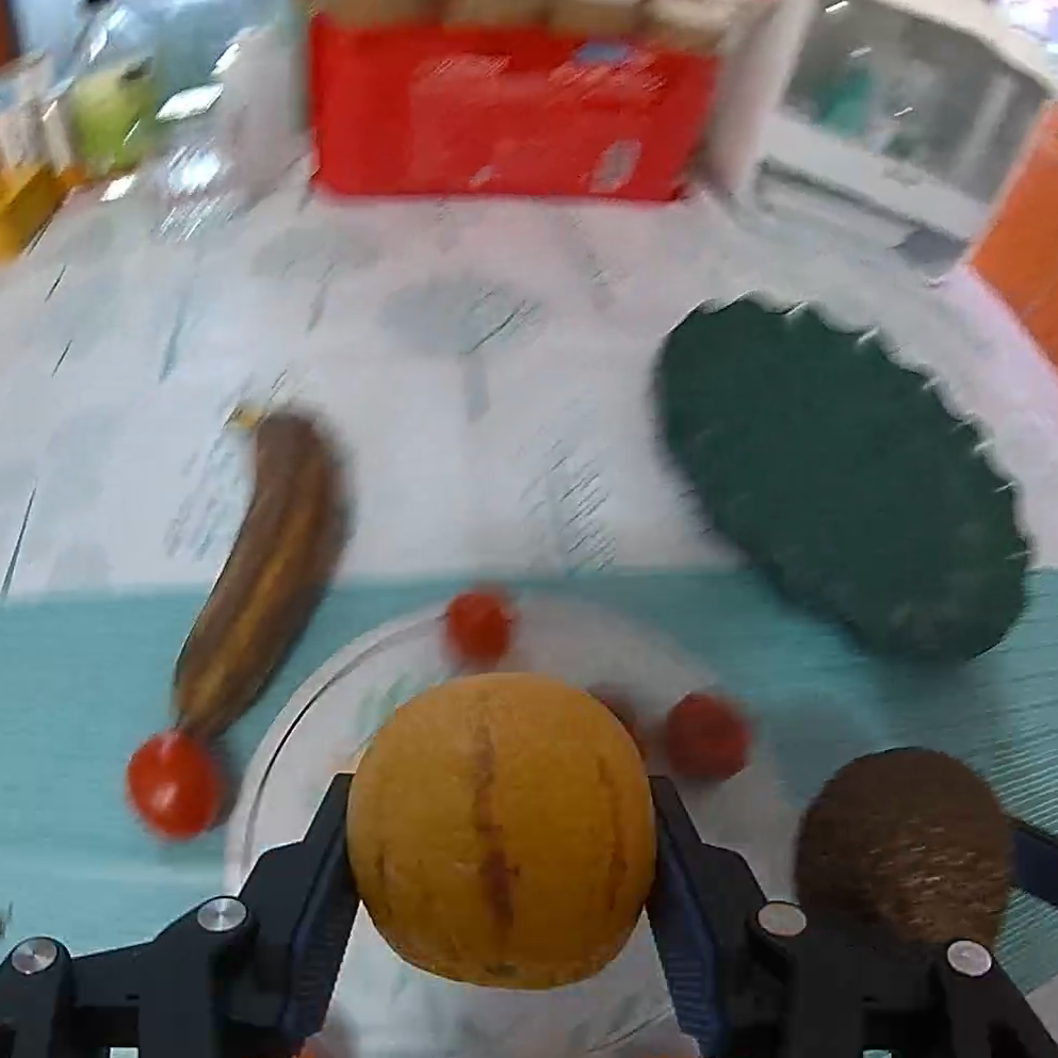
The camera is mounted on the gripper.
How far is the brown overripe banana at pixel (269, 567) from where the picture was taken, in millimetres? 218
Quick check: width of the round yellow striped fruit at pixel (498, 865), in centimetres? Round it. 4
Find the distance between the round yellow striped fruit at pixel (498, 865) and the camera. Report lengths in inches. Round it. 3
